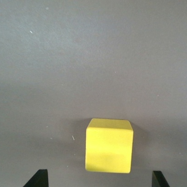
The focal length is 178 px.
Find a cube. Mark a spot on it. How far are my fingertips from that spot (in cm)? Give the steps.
Where the fingertips would meet: at (101, 175), depth ≈ 16.4 cm
Cube: at (108, 145), depth ≈ 18.5 cm
Ahead = object depth - fingertip depth = 18.5 - 16.4 = 2.1 cm
Right of the fingertips ≈ 0.6 cm
Down from the fingertips ≈ -2.3 cm
Total distance = √(ahead² + right² + down²) = √(2.1² + 0.6² + (-2.3)²) = 3.2 cm
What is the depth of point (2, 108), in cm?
23.2
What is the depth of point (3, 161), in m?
0.24
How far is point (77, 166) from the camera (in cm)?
24.4
